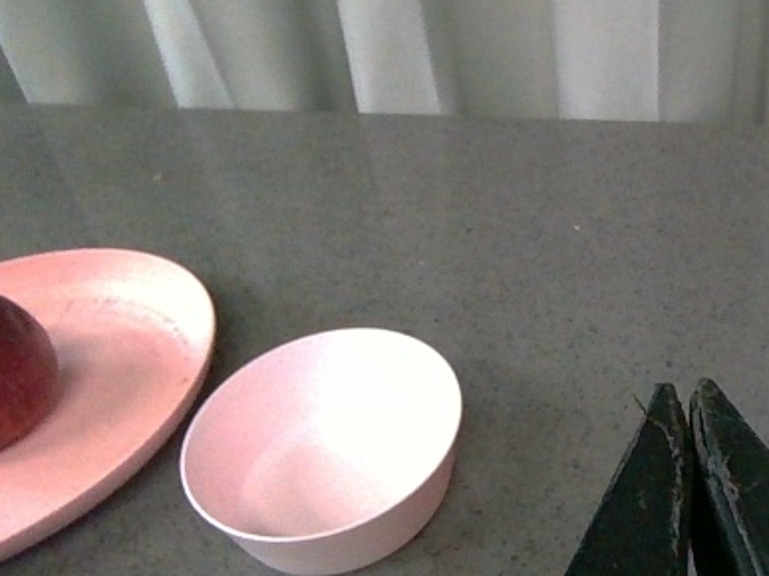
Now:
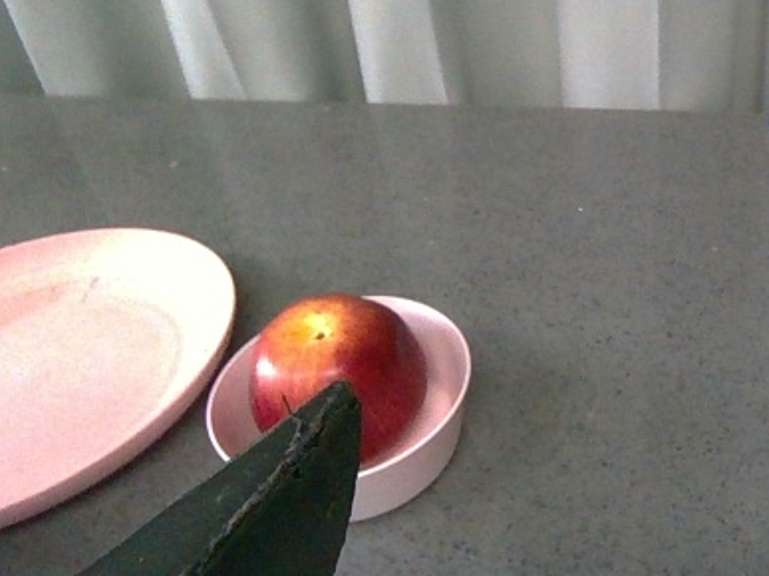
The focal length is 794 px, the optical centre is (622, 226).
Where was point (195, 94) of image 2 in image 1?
[182, 102]
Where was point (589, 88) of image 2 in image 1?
[586, 98]
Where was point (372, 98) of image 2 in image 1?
[363, 107]
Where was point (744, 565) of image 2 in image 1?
out of view
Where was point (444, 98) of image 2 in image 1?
[437, 108]
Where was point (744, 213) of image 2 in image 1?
[746, 232]
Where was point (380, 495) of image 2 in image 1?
[363, 543]
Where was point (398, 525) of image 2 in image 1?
[383, 574]
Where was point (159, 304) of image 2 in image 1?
[137, 329]
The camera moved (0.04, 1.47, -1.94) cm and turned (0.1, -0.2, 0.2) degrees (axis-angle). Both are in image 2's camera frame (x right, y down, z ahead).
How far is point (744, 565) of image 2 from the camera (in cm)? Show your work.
Match in image 1: out of view, so can't triangulate
Depth by eye ≈ 33.8 cm
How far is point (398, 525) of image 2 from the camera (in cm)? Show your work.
Match in image 1: (383, 574)
Lens distortion: small
With the camera's turn undone = (383, 574) rotated by (-0.1, 0.2, -0.2) degrees = (387, 576)
Shift in y = 576 - 525 = 51 px
Pixels from centre = 576 - 226 = 350 px
Depth = (focal length × move down - pixels from centre × move ahead) / shift = (794 × 1.47 - 350 × (-1.94)) / 51 = (1167.18 - (-679)) / 51 = 1846.18 / 51 = 36.2 cm
